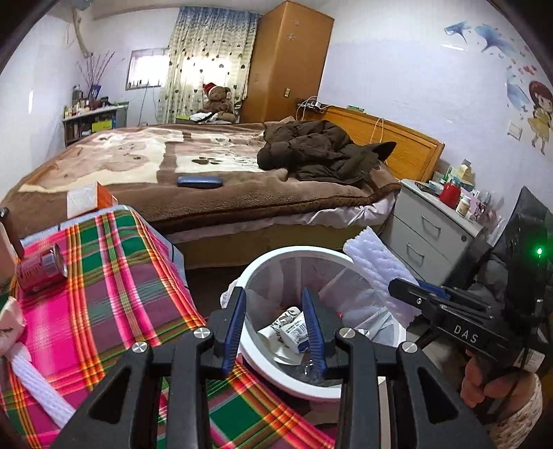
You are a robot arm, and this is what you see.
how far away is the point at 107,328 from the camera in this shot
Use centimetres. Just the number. 16.4
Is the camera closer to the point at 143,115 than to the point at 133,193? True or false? false
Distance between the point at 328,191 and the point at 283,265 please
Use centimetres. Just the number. 47.4
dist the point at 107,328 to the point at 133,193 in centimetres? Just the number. 43.5
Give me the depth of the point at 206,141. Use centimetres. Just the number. 112.7
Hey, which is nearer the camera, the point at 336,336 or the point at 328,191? point at 336,336
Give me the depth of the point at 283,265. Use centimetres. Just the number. 33.9
